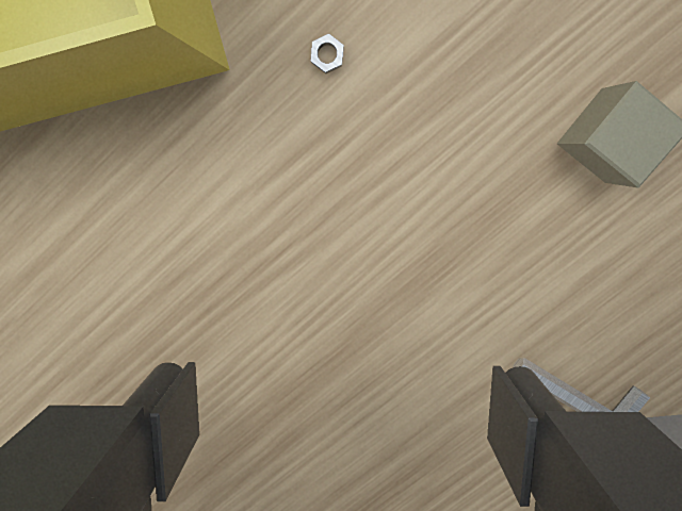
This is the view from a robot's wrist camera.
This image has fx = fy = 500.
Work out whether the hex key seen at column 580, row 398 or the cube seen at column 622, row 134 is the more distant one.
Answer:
hex key
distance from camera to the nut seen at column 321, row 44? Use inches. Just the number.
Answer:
8.0
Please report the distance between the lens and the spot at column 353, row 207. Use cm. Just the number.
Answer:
22.5
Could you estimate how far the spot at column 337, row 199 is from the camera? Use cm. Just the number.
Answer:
22.5
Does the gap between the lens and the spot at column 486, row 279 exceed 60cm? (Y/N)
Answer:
N
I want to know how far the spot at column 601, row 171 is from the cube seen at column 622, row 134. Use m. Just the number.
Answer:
0.023
